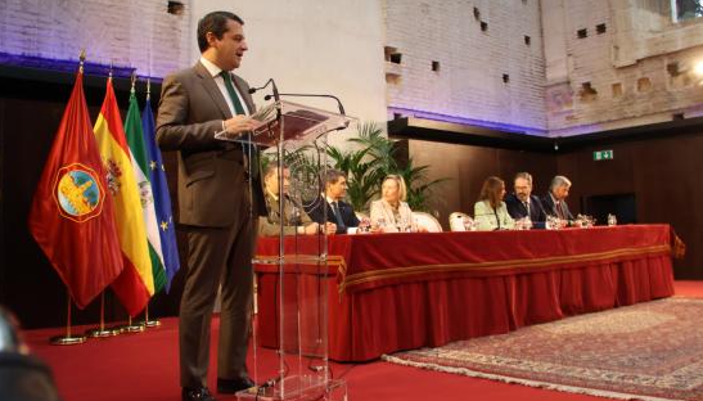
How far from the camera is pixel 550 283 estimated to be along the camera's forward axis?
4.78 metres

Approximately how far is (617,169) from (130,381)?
8.86 meters

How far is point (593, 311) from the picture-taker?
5223 millimetres

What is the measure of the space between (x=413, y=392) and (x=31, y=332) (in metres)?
3.81

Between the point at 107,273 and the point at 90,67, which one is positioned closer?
the point at 107,273

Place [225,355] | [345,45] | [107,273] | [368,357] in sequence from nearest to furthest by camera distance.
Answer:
[225,355] → [368,357] → [107,273] → [345,45]

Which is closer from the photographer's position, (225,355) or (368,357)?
(225,355)

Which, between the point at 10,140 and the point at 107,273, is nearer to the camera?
the point at 107,273

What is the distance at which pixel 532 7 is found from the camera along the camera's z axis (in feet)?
36.9

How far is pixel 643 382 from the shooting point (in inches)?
108

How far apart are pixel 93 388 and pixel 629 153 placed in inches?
358

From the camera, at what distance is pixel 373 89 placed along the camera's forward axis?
27.5 ft

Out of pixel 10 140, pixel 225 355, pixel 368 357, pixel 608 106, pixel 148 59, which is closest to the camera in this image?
pixel 225 355

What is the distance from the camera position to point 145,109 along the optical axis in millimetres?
5340

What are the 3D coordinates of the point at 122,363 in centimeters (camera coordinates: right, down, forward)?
(-138, 98, 352)

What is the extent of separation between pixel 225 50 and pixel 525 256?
9.42 ft

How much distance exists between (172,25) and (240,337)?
4.98 m

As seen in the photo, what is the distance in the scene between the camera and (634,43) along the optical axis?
10.1 metres

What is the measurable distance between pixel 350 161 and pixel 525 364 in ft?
14.5

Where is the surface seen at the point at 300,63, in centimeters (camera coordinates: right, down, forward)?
(-66, -176, 756)

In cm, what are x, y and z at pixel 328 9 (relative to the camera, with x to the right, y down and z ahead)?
(-31, -256, 794)

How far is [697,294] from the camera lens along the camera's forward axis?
6768 mm

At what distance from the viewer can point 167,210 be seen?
5.14 m
